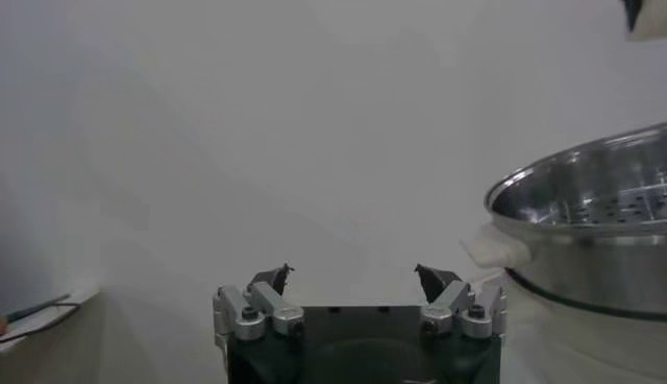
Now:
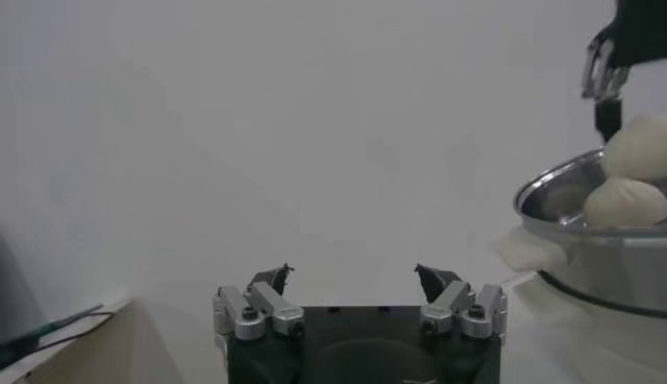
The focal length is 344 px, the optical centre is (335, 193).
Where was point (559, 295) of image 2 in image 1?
[524, 293]
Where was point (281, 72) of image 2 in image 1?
[260, 61]
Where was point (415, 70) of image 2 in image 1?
[396, 64]
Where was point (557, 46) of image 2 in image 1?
[537, 46]
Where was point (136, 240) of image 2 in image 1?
[106, 229]
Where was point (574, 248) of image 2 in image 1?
[538, 246]
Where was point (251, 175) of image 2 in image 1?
[227, 166]
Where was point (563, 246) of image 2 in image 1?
[528, 244]
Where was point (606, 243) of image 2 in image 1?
[568, 241]
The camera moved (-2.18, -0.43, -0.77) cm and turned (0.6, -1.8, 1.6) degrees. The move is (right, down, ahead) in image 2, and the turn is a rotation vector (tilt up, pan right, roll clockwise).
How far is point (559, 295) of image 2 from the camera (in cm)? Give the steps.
Match in image 1: (524, 293)
Lens distortion: small
Corrected for the turn = (524, 293) rotated by (-0.6, 1.8, -1.6) degrees = (542, 293)
Parallax in x = 542 - 559 = -17 px
Pixels from centre = 542 - 335 = 207 px
Depth = (focal length * move right - pixels from centre * move ahead) / parallax = (344 * (-2.18) - 207 * (-0.77)) / (-17) = (-749.92 - (-159.39)) / (-17) = -590.53 / (-17) = 34.7 cm
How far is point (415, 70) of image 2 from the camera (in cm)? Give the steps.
Match in image 1: (396, 64)
Lens distortion: small
Corrected for the turn = (396, 64) rotated by (-0.6, 1.8, -1.6) degrees = (403, 66)
Parallax in x = 403 - 415 = -12 px
Pixels from centre = 403 - 335 = 68 px
Depth = (focal length * move right - pixels from centre * move ahead) / parallax = (344 * (-2.18) - 68 * (-0.77)) / (-12) = (-749.92 - (-52.36)) / (-12) = -697.56 / (-12) = 58.1 cm
